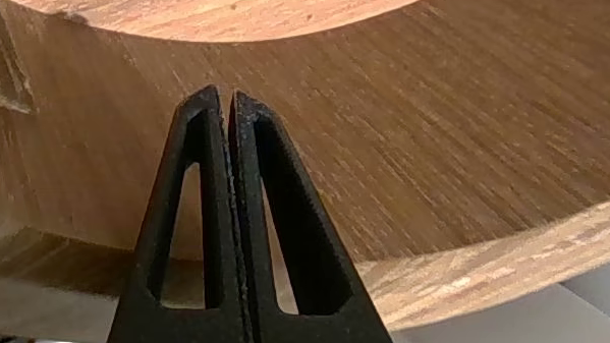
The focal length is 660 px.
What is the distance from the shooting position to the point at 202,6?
0.20 meters

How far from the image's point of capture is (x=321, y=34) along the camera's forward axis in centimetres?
22.5

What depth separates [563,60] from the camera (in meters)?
0.21

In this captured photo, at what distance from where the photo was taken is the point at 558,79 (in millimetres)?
204

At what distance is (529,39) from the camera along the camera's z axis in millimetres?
219
